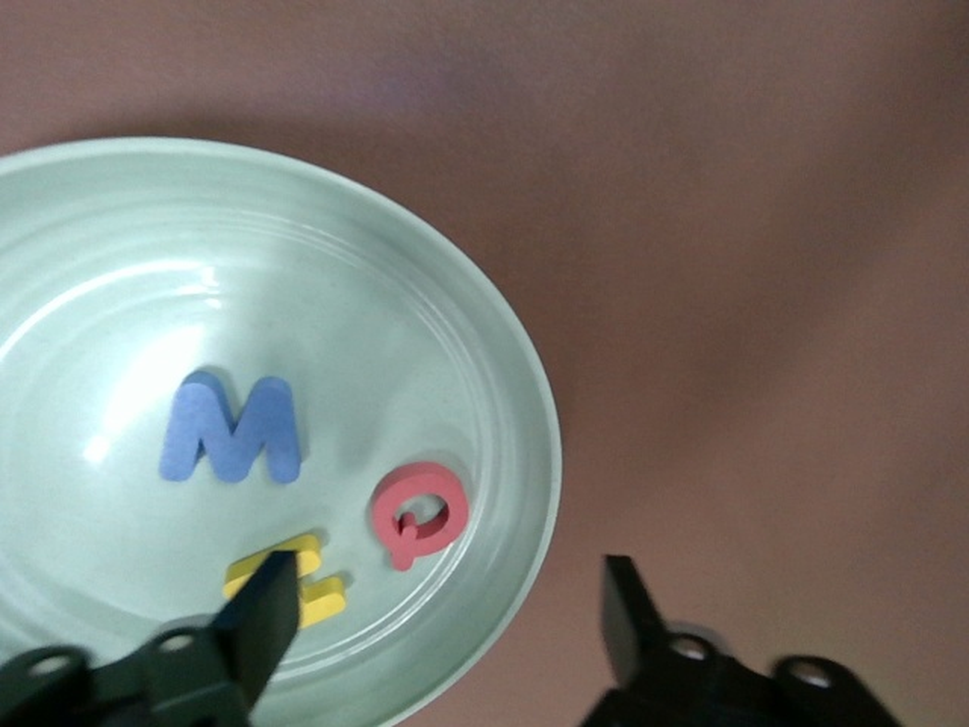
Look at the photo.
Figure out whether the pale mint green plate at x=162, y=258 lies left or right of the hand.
Left
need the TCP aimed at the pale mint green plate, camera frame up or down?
Up
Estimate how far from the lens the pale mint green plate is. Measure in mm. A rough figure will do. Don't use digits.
One hundred fifty-six millimetres
